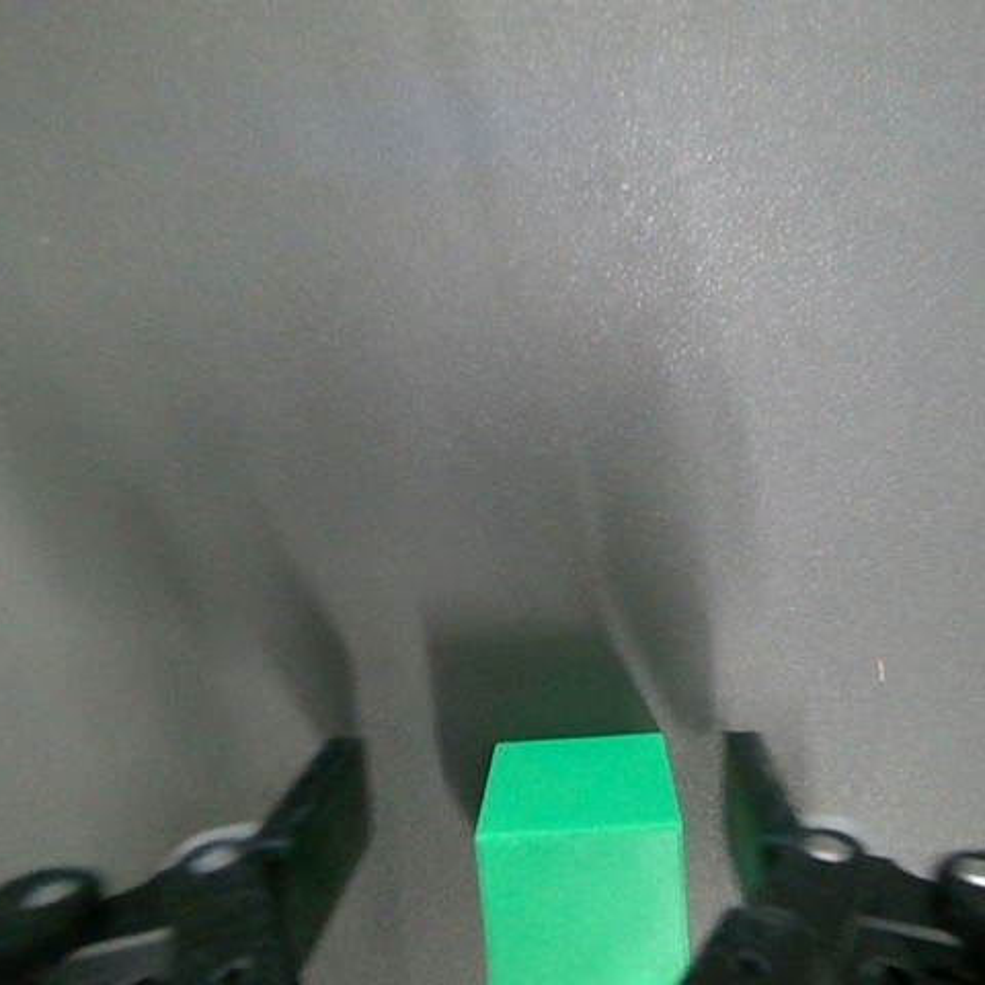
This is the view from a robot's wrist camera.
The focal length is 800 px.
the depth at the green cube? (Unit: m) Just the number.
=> 0.127
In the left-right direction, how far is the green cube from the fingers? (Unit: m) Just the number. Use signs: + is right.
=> 0.007
